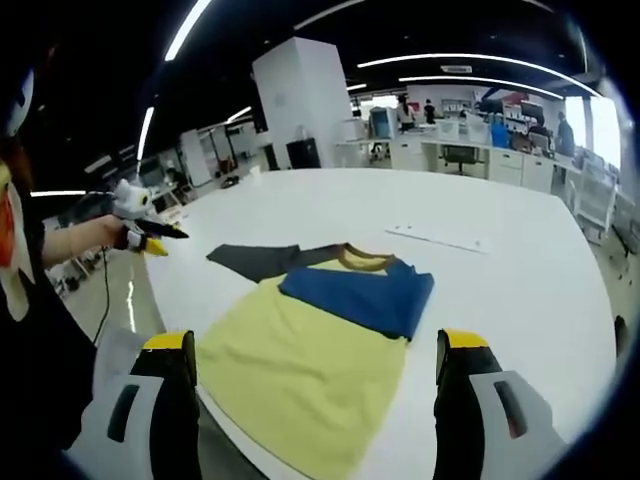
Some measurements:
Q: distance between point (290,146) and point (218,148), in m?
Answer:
3.880
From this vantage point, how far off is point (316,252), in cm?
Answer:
53.2
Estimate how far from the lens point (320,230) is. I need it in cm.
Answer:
63.8
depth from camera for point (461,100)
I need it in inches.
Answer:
168.4
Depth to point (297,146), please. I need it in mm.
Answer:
2720
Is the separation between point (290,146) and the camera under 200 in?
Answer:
Yes
